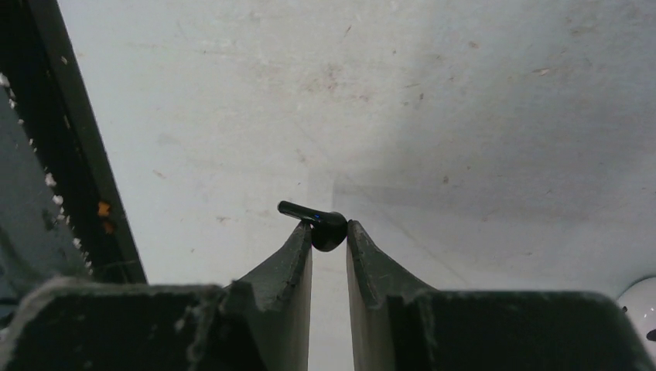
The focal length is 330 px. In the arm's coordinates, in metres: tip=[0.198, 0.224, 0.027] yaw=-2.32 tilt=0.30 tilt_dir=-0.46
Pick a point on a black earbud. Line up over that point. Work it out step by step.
Black earbud: at (323, 220)
Going straight down, the gripper lands at: (329, 225)
Offset right in the picture: about -0.001 m
Offset up in the picture: about 0.009 m
Picture right, in the arm's axes = (cos(yaw), sin(yaw)) = (cos(-2.32), sin(-2.32)) = (-0.681, -0.732)
Picture up, in the arm's axes = (-sin(yaw), cos(yaw)) = (0.732, -0.681)
Move = offset right * picture right + offset up * picture up = -0.001 * (-0.681, -0.732) + 0.009 * (0.732, -0.681) = (0.007, -0.005) m
Target = tip + move = (0.198, 0.224) + (0.007, -0.005) = (0.205, 0.219) m
Distance to move = sqrt(0.007^2 + (-0.005)^2) = 0.009 m
Lined up already (within 0.02 m)? 0.009 < 0.02, so yes
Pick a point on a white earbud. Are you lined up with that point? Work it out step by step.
White earbud: at (640, 304)
Going straight down, the gripper lands at: (329, 225)
Offset right in the picture: about 0.163 m
Offset up in the picture: about -0.053 m
Picture right, in the arm's axes = (cos(yaw), sin(yaw)) = (cos(-2.32), sin(-2.32)) = (-0.681, -0.732)
Picture up, in the arm's axes = (-sin(yaw), cos(yaw)) = (0.732, -0.681)
Move = offset right * picture right + offset up * picture up = 0.163 * (-0.681, -0.732) + (-0.053) * (0.732, -0.681) = (-0.150, -0.083) m
Target = tip + move = (0.198, 0.224) + (-0.150, -0.083) = (0.048, 0.141) m
Distance to move = sqrt((-0.150)^2 + (-0.083)^2) = 0.171 m
Lined up (within 0.02 m)? 0.171 >= 0.02, so no
